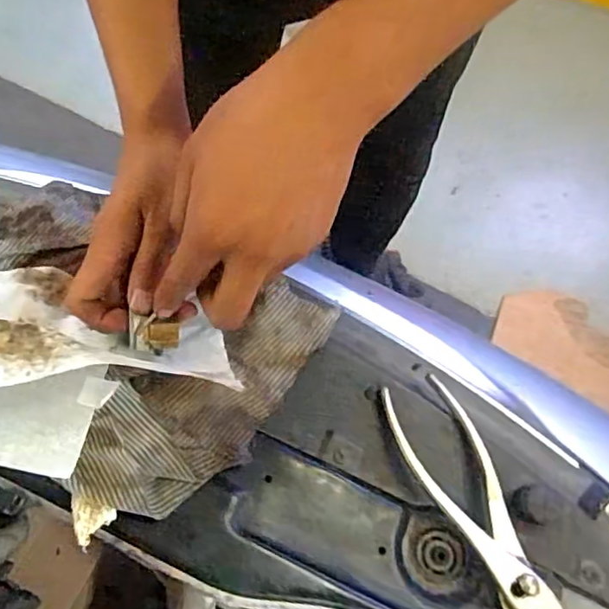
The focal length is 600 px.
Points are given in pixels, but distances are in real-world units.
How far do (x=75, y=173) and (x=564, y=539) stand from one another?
1.339 meters

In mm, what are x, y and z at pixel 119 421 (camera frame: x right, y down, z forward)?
(-126, 78, 382)

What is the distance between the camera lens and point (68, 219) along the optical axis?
47.8cm

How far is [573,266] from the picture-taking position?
1.416 meters

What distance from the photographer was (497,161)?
1454 millimetres

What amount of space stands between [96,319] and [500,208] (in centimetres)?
120.4

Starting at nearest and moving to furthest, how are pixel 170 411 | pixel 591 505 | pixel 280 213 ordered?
pixel 280 213, pixel 170 411, pixel 591 505

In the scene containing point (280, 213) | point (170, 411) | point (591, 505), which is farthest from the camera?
point (591, 505)

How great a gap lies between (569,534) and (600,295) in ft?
3.463

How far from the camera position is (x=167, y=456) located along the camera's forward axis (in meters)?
0.387

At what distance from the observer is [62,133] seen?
1414mm

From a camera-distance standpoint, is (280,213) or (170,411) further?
(170,411)

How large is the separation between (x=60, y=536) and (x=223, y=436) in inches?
33.55

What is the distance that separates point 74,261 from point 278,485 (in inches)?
9.14

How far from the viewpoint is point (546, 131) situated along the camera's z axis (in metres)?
1.471

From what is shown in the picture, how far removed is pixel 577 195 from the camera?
4.739 ft

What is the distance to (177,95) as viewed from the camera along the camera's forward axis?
408 millimetres

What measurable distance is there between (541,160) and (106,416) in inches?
51.72

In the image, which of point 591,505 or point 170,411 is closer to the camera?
point 170,411

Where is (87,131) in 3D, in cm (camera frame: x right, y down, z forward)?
(-56.3, -44.1, 145.1)

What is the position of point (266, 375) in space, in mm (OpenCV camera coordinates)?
(-33, 53, 445)

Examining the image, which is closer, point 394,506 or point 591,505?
point 394,506

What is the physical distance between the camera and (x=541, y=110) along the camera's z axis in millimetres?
1473
